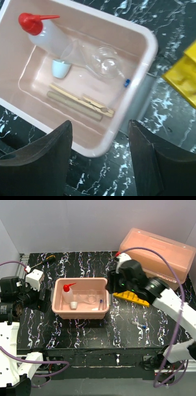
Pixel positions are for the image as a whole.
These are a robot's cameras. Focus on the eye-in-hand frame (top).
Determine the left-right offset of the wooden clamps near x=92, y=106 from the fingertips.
0.6 in left.
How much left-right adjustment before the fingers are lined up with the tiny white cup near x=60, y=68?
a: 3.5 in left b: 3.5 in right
a
